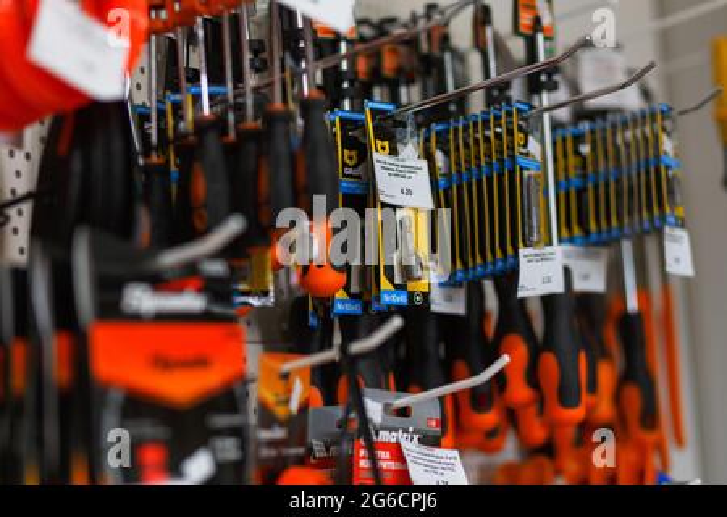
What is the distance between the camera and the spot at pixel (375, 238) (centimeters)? 108.5
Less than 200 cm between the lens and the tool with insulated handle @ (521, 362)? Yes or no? Yes
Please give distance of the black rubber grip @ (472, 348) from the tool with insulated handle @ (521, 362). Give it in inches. 1.4
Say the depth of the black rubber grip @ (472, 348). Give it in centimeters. 121.3
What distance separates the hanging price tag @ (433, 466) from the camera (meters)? 1.078
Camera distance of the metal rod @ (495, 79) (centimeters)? 110.4
